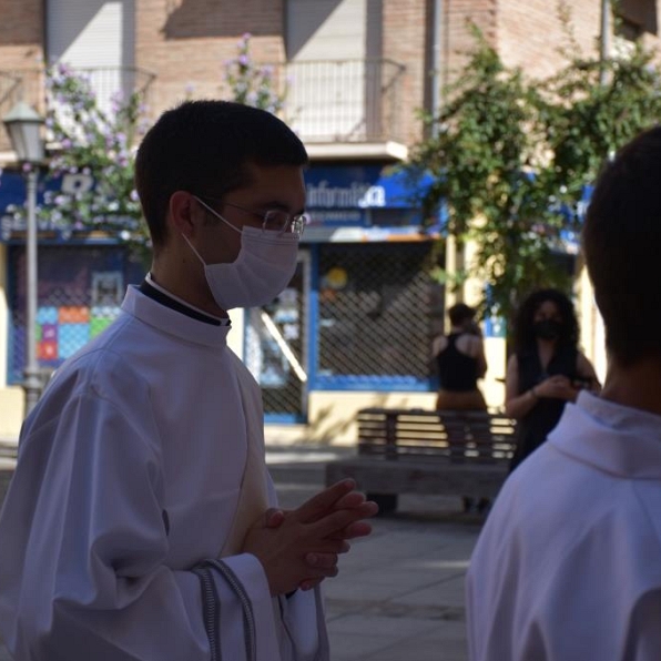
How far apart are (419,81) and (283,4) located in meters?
2.40

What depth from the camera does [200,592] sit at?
275 centimetres

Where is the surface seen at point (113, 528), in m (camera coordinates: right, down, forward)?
(-0.32, 0.29, 2.58)

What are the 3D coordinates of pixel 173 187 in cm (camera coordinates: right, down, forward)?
(-27, -24, 301)

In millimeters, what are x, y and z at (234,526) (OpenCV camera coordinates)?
(-159, 324, 2904)

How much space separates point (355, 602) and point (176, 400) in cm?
685

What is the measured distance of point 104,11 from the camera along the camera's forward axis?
26.5 m

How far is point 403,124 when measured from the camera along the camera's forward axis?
2494 cm

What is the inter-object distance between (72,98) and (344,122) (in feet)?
12.7

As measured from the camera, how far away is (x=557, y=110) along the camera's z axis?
1934 cm

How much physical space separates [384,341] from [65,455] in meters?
22.0

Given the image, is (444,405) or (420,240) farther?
(420,240)

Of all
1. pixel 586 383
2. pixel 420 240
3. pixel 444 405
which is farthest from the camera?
pixel 420 240

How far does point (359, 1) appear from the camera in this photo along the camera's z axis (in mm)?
25062

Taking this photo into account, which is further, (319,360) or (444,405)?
(319,360)

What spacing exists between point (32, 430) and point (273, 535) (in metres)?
0.45

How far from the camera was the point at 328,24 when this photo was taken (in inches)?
992

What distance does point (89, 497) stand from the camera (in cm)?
262

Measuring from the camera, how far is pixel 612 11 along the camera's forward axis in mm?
24156

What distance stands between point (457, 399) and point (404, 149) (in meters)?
10.1

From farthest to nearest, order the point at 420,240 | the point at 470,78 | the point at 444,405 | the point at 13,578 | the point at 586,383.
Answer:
the point at 420,240, the point at 470,78, the point at 444,405, the point at 586,383, the point at 13,578

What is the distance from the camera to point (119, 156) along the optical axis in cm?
2417

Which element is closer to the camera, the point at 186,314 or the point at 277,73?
the point at 186,314
